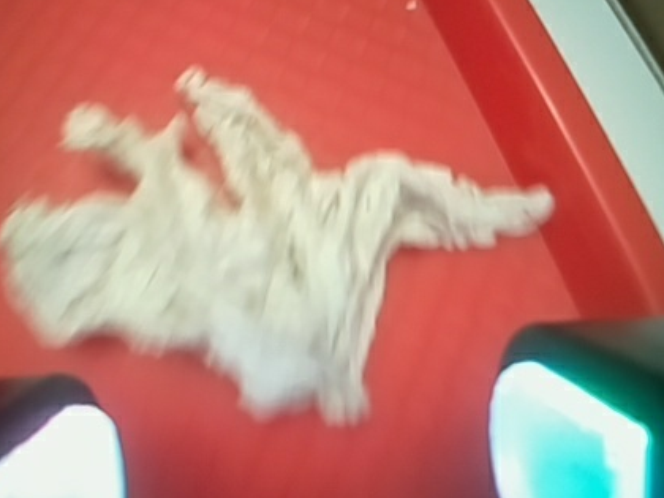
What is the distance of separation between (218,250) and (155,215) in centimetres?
1.6

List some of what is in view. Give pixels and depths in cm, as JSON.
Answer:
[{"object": "white paper", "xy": [260, 247], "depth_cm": 9.9}]

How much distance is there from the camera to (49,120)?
118 mm

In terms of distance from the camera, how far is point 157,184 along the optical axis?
0.343ft

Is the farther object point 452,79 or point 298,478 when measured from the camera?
point 452,79

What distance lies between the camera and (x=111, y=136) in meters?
0.105

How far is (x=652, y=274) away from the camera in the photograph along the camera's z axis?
11.1cm

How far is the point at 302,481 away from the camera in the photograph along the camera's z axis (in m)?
0.107

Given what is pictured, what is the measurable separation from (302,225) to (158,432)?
0.169 ft

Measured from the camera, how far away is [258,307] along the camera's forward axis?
9.8 centimetres

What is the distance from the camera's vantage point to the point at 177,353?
0.359ft

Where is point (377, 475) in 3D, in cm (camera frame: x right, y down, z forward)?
(0.9, 4.7, 10.9)

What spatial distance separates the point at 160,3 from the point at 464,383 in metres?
0.119

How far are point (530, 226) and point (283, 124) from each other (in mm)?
63

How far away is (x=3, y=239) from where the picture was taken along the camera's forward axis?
0.103m

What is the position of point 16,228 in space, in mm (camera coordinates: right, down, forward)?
(-64, -4, 102)

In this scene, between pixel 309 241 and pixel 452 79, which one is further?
pixel 452 79
